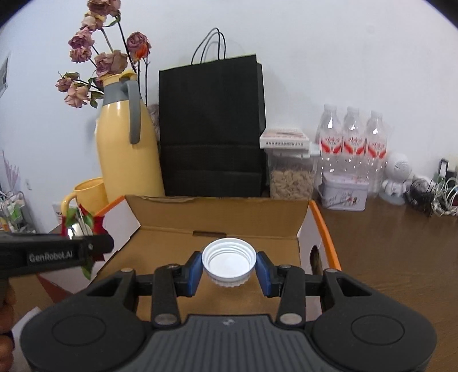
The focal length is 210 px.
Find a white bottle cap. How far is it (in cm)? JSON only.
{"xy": [229, 262], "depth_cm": 13.5}
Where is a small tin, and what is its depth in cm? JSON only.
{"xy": [343, 195], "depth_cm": 40.9}
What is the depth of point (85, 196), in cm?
41.5
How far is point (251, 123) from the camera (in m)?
0.42
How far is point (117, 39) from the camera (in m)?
0.49
